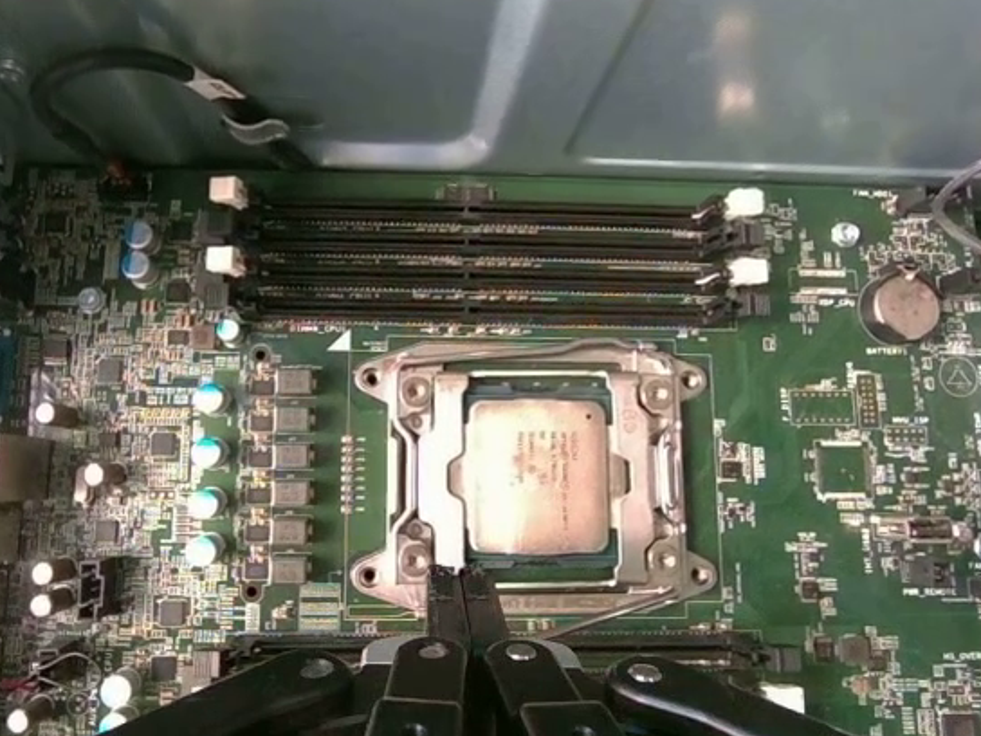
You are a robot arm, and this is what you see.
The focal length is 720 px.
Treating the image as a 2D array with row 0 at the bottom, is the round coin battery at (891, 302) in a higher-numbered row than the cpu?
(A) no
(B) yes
B
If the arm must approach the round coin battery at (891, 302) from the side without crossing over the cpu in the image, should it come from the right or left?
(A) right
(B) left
A
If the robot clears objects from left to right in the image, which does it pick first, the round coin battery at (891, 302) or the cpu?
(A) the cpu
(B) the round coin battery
A
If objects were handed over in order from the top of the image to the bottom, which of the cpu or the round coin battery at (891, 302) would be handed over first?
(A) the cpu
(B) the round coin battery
B
